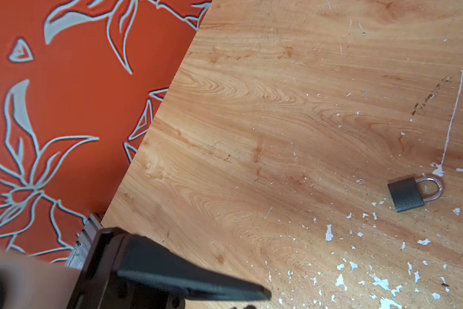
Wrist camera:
1. Find the depth of the dark padlock at (405,195). Write numbers in words.
three hundred five millimetres
2. What is the longest measurement of the dark padlock at (405,195)? Write numbers in words.
fifty-five millimetres
